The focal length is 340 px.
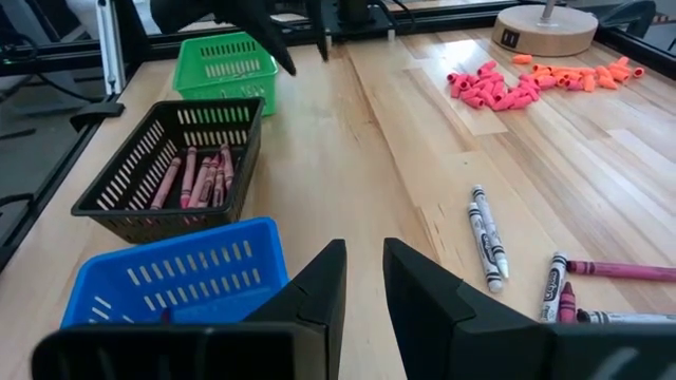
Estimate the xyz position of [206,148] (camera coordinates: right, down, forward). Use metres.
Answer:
(-0.135, -0.046, 0.359)

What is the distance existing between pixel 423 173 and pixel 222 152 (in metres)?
0.198

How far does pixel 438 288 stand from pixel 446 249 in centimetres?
19.9

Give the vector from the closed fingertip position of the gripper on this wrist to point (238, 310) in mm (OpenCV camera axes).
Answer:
(-76, 61, 120)

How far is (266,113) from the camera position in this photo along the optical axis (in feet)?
1.338

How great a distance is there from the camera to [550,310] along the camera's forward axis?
0.212m

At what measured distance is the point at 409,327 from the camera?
8.0 centimetres

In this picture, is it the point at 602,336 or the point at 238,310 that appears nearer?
the point at 602,336

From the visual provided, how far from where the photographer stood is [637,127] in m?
0.363

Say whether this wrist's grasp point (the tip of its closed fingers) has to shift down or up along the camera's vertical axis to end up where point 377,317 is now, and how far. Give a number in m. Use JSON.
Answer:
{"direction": "down", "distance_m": 0.063}

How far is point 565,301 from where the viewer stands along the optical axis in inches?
8.53

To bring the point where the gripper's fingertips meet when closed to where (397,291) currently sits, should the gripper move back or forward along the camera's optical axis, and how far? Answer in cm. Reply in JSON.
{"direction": "back", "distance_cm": 2.1}

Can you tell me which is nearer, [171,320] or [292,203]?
[171,320]

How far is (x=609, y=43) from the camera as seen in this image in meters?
0.509

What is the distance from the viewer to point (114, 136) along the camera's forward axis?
399 mm

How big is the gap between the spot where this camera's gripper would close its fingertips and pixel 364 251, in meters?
0.155

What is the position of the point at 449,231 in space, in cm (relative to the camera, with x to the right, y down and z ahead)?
(9.0, 3.1, 27.2)

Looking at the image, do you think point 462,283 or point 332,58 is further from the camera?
point 332,58

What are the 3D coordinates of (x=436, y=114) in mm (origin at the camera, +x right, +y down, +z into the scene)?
(118, -90, 399)

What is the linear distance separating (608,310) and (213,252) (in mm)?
254

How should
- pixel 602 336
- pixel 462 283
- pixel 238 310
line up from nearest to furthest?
pixel 602 336 → pixel 462 283 → pixel 238 310

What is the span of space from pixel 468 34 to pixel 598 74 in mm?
217

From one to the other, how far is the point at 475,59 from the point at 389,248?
0.498 metres

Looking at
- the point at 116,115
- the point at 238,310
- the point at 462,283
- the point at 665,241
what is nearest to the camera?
the point at 462,283

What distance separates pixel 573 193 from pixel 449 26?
16.32 inches

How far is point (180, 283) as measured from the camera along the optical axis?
219mm

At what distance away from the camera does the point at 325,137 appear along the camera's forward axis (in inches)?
14.75
